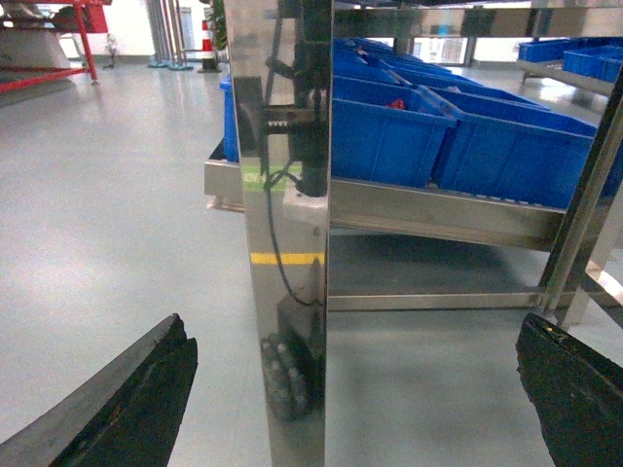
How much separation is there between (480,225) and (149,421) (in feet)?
2.948

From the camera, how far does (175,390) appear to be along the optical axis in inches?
3.55

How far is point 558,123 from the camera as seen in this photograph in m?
1.124

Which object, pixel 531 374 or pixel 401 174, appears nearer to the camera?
pixel 531 374

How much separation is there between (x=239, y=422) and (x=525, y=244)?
730 mm

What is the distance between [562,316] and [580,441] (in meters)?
0.941

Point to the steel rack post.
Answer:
(282, 243)

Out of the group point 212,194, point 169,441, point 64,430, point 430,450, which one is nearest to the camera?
point 64,430

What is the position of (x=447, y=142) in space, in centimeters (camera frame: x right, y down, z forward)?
(28.2, -21.8, 85.1)

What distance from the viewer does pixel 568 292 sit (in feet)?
2.785

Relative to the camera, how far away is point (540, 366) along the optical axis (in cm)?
9.1

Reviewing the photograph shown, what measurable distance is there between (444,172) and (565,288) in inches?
14.53

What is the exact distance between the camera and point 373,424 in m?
0.710

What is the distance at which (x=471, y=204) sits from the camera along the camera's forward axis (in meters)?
0.851

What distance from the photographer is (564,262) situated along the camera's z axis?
0.852m

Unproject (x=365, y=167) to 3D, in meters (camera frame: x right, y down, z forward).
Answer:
(0.103, -0.162, 0.850)

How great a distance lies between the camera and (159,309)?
96.4 centimetres

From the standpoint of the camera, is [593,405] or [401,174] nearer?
[593,405]
